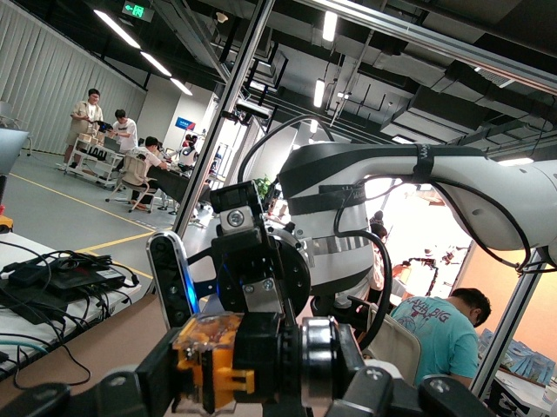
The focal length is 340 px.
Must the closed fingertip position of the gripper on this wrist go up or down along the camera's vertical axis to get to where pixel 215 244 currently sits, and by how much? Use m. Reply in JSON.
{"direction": "up", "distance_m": 0.041}

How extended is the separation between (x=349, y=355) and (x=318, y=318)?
27 mm

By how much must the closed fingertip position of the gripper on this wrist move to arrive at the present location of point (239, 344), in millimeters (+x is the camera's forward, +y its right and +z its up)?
(-34, -6, 11)

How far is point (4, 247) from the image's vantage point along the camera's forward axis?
113.1cm

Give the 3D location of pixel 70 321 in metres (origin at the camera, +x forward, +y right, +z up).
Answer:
(0.880, -0.554, -0.289)

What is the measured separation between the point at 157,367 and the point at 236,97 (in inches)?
44.26

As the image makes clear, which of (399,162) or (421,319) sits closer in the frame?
(399,162)

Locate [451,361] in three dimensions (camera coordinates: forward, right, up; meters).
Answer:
(1.624, 0.825, -0.728)

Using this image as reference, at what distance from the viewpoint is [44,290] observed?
0.923 m

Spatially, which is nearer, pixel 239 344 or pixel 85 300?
pixel 239 344

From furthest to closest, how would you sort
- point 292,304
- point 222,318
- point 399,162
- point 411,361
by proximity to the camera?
point 411,361, point 399,162, point 292,304, point 222,318

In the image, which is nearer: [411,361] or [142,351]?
[142,351]

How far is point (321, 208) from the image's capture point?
1.345 feet

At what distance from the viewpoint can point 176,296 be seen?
255 mm

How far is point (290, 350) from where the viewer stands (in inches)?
5.30

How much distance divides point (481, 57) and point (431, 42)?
166 millimetres

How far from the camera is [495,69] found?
3.547ft

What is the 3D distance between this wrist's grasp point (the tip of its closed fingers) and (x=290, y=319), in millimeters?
111

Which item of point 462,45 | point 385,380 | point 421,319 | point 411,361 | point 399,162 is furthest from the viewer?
point 421,319

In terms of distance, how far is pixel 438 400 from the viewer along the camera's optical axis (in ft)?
0.314

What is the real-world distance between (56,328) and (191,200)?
21.24 inches

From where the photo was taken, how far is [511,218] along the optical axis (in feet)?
1.329

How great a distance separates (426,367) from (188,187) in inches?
56.84

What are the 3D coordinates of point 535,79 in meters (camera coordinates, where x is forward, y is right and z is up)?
(1.069, 0.813, 0.425)

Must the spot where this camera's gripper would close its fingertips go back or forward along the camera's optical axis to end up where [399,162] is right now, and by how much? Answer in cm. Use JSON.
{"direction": "forward", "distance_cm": 25.3}

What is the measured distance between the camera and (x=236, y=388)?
0.128 metres

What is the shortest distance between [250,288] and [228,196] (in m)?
0.063
